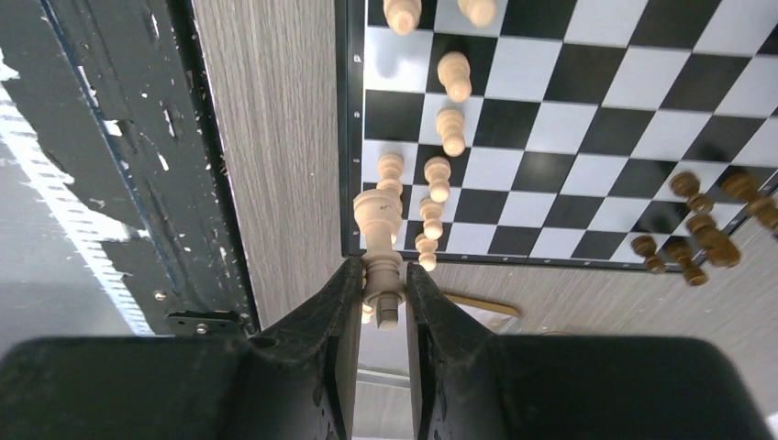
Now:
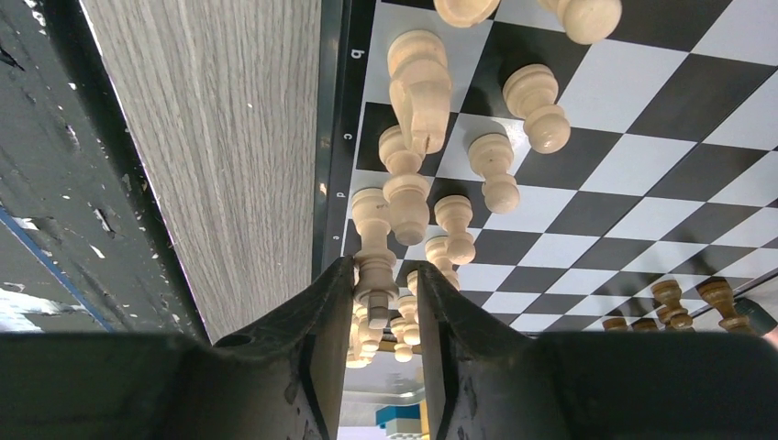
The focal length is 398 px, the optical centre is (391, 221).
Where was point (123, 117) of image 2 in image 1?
[191, 10]
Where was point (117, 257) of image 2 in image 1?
[178, 168]
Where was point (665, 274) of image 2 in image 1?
[678, 163]
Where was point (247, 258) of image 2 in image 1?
[284, 167]
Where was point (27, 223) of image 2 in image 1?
[113, 126]
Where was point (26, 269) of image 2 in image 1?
[107, 181]
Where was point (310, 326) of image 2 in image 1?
on the gripper
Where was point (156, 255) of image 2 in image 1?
[209, 165]
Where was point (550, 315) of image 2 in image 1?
[573, 231]
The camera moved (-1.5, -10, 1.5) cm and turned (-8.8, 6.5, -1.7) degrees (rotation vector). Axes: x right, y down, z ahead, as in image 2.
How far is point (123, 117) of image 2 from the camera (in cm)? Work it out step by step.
Same point in image 1: (191, 10)
Lens distortion: small
Without the rotation = (191, 10) rotated by (8.8, -6.5, 1.7) degrees = (113, -104)
Parallax in y = -104 − 117 = -221 px
Pixels from centre = -104 − 221 = -325 px
Depth = (focal length × move down − pixels from centre × move ahead) ÷ parallax = (398 × (-10) − (-325) × 1.5) ÷ (-221) = (-3980 − (-487.5)) ÷ (-221) = -3492.5 ÷ (-221) = 15.8 cm
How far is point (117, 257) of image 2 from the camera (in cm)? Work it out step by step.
Same point in image 1: (178, 168)
Lens distortion: small
Without the rotation = (178, 168) rotated by (8.8, -6.5, 1.7) degrees = (109, 90)
Parallax in y = 90 − 257 = -167 px
Pixels from centre = 90 − 221 = -131 px
Depth = (focal length × move down − pixels from centre × move ahead) ÷ parallax = (398 × (-10) − (-131) × 1.5) ÷ (-167) = (-3980 − (-196.5)) ÷ (-167) = -3783.5 ÷ (-167) = 22.7 cm
